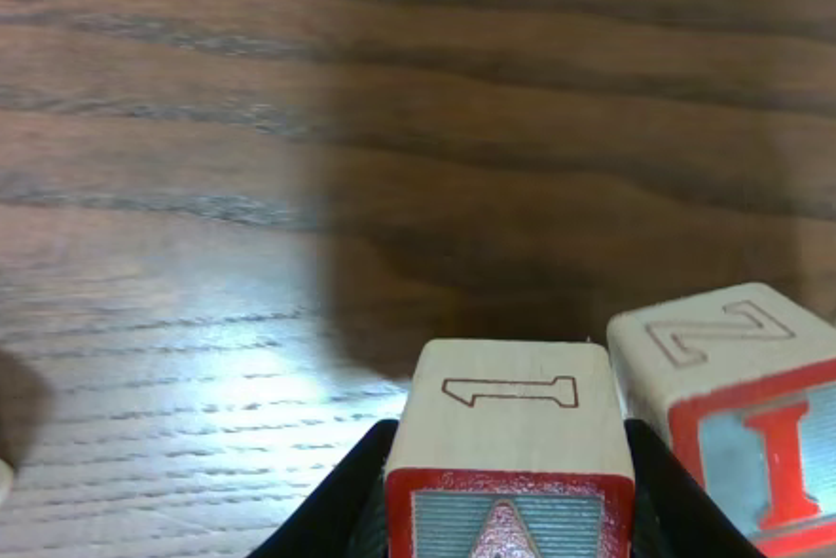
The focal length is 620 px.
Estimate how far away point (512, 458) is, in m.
0.07
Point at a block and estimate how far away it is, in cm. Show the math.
Pixel: (508, 469)
Opposite edges: (389, 457), (630, 457)
Size in the image = 630 − 389 = 241 px
Actual size ≈ 2.9 cm
Distance = focal length × actual size / size in the image = 620 × 2.9 / 241 = 7.5 cm
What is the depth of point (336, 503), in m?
0.07
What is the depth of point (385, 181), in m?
0.10
